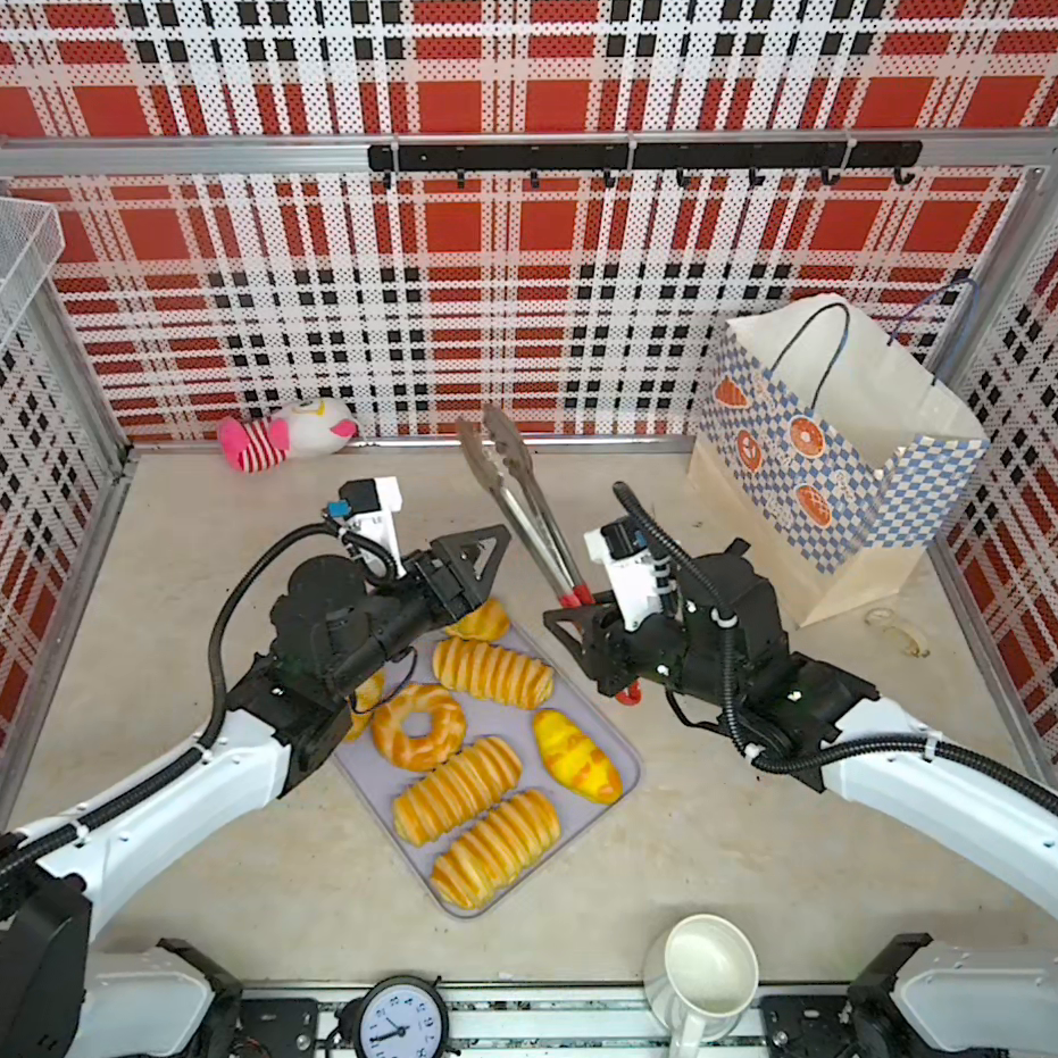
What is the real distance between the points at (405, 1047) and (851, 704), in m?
0.487
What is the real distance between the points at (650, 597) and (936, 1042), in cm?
38.7
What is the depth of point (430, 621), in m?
0.703
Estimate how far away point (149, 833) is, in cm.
48.6
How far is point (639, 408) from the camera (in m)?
1.259
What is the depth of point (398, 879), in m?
0.849
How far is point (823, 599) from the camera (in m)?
1.007
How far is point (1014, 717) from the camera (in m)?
1.010
